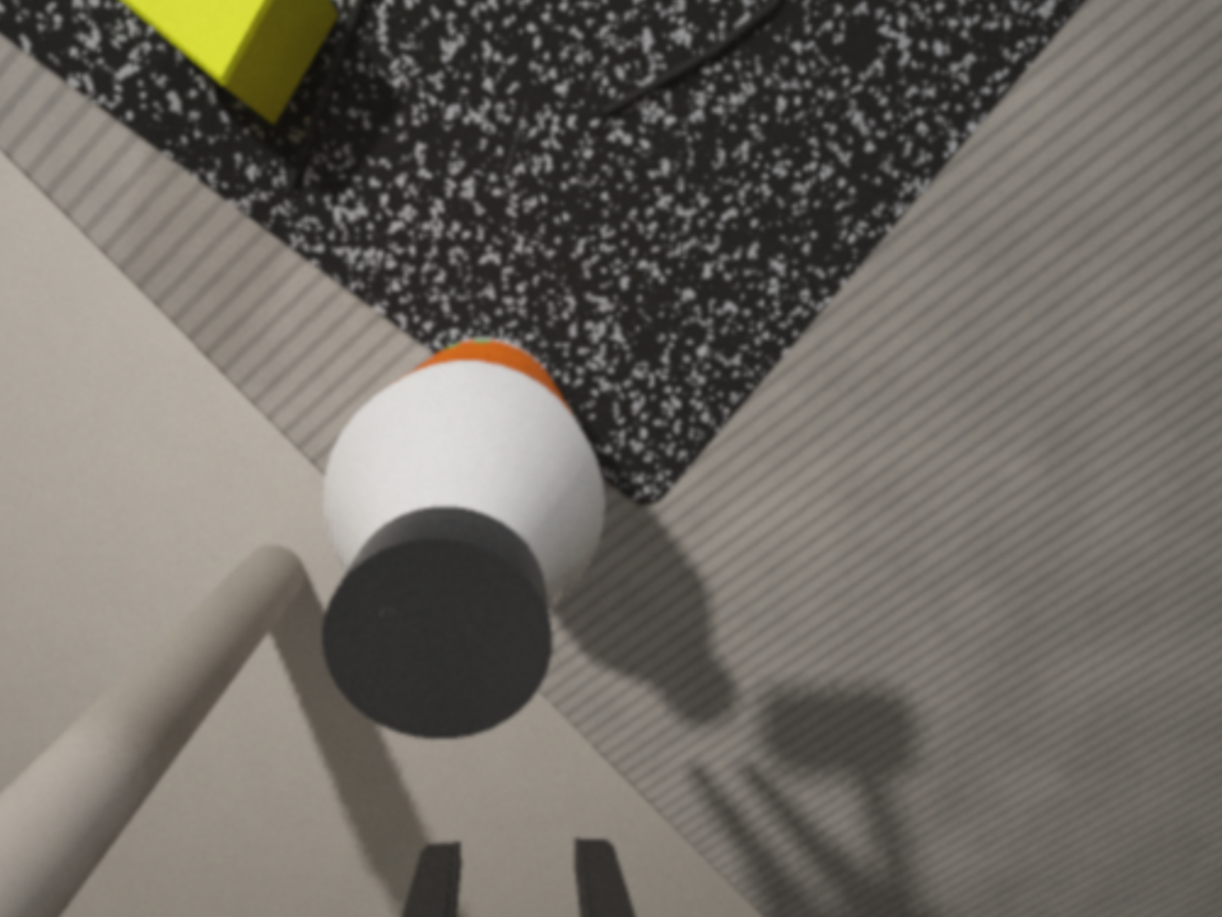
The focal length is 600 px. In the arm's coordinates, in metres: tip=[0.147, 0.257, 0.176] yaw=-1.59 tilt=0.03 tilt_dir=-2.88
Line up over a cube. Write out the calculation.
Cube: at (223, 1)
Going straight down, the gripper lands at: (511, 499)
Error right in the image ≈ -0.078 m
Error up in the image ≈ 0.160 m
Image right, in the arm's axes = (cos(yaw), sin(yaw)) = (cos(-1.59), sin(-1.59)) = (-0.019, -1.000)
Image up, in the arm's axes = (-sin(yaw), cos(yaw)) = (1.000, -0.019)
Move = error right × image right + error up × image up = -0.078 × (-0.019, -1.000) + 0.160 × (1.000, -0.019) = (0.161, 0.075) m
New position = tip + move = (0.147, 0.257) + (0.161, 0.075) = (0.308, 0.332) m
Length of the move = √(0.161² + 0.075²) = 0.178 m
Lined up before moving (within 0.02 m)? 0.178 ≥ 0.02, so no
